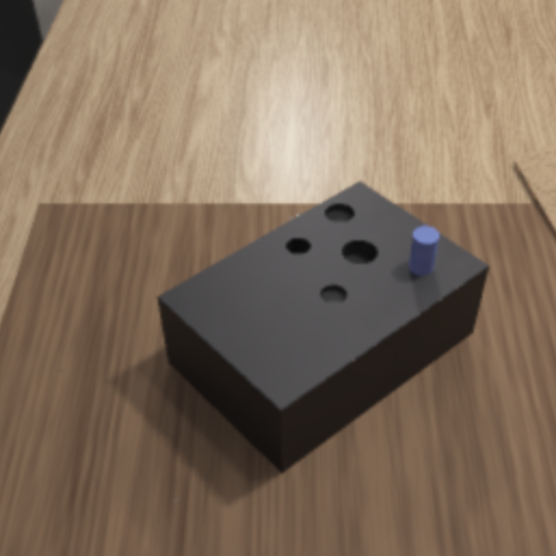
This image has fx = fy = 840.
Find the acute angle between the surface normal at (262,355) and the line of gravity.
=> 0 degrees
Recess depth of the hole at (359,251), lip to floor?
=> 0.4 inches
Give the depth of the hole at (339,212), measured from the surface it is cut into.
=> 0.2 inches
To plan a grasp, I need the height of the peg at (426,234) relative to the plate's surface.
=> 0.8 inches
